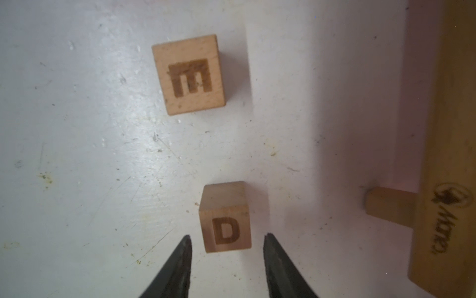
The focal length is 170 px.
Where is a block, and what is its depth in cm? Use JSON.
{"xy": [187, 60], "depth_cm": 7.9}
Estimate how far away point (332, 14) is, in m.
0.10
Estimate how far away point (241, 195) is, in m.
0.11
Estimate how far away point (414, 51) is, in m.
0.10
